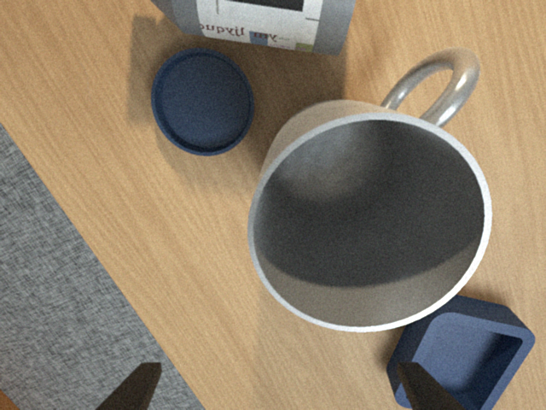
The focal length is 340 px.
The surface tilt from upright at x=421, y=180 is 2 degrees.
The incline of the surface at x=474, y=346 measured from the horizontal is 0 degrees.
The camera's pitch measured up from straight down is 21 degrees.
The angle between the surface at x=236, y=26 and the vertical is 34 degrees.
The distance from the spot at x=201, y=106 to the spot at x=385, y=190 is 14.1 cm.
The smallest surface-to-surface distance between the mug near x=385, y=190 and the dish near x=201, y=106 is 1.8 cm.
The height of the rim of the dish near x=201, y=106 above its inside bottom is 0.8 cm.
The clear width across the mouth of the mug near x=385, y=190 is 9.2 cm.
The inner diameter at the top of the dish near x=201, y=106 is 6.3 cm.
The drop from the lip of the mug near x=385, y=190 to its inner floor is 11.1 cm.
